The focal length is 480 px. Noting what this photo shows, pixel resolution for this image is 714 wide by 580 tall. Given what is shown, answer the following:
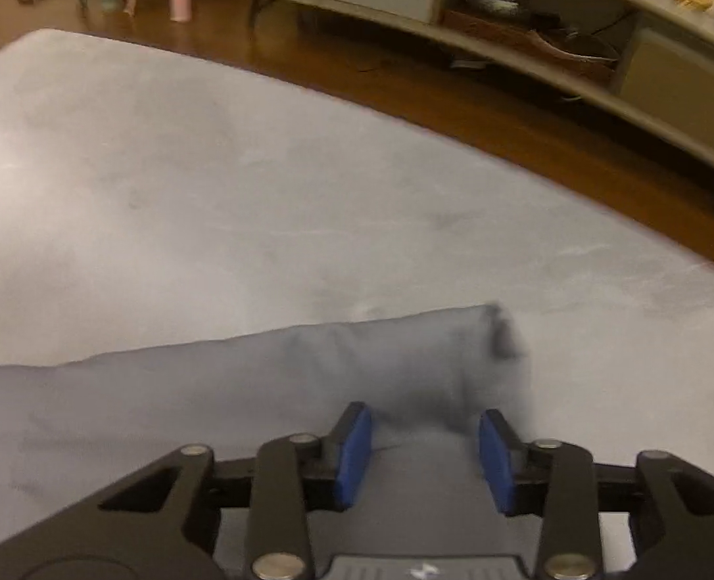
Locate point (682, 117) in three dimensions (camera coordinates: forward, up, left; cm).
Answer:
(100.4, 45.6, -80.7)

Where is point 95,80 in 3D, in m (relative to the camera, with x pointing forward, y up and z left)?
(0.459, 0.232, 0.297)

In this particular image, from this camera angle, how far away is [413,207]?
33.1 centimetres

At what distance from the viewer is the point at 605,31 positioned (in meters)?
1.192

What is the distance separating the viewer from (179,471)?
8.4 cm

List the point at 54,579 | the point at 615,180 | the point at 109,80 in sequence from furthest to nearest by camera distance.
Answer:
the point at 615,180, the point at 109,80, the point at 54,579

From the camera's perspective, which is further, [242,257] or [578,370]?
[242,257]

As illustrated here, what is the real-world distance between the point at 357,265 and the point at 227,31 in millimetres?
1700

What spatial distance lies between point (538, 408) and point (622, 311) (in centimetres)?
9.7

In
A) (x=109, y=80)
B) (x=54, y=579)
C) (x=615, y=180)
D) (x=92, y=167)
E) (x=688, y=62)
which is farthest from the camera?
(x=615, y=180)

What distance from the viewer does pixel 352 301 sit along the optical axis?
0.909 feet

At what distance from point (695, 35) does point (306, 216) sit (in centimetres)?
121.0

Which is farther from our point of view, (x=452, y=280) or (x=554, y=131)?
(x=554, y=131)

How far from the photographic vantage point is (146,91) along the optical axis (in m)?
0.441

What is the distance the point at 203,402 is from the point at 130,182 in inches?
9.69

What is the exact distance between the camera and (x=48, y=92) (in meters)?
0.444

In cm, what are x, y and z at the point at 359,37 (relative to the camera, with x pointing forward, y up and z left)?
(159.6, 89.5, 1.5)

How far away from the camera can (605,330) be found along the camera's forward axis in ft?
0.877

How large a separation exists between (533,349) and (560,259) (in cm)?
7.7

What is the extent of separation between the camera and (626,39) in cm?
117.1

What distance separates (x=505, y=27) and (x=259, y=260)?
1232 mm

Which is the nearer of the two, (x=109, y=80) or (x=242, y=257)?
(x=242, y=257)

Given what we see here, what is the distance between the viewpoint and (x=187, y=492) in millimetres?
76
